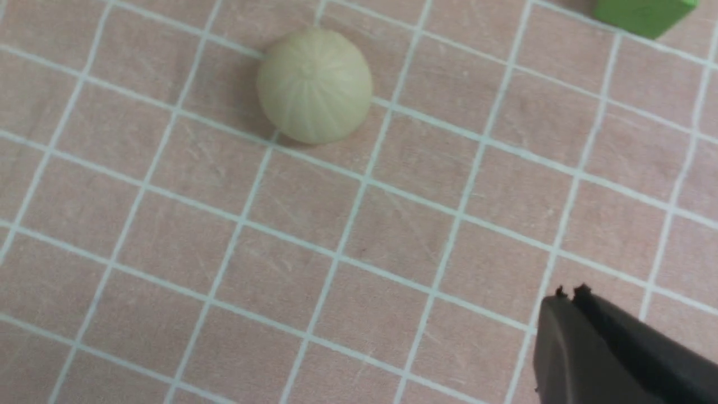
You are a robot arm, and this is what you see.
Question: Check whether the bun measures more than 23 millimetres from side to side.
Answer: yes

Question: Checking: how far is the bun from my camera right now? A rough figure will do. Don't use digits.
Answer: two hundred seventeen millimetres

